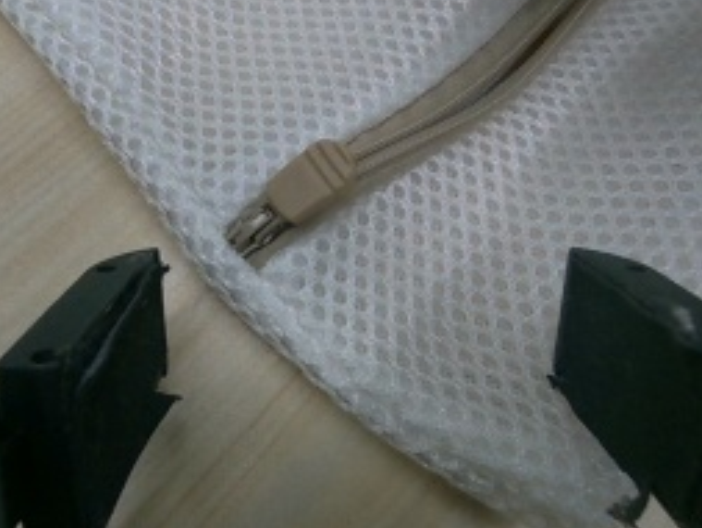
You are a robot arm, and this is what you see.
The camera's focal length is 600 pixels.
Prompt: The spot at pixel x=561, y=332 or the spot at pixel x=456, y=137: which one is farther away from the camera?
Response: The spot at pixel x=456, y=137.

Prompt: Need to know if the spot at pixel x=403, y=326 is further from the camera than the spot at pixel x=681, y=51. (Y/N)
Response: N.

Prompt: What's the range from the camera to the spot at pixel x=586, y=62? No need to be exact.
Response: 14 cm.

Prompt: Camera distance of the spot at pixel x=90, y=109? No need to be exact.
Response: 12 cm.

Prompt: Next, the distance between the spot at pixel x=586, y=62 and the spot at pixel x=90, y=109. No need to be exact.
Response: 11 cm.

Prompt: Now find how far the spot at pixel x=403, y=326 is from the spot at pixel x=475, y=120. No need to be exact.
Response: 5 cm.

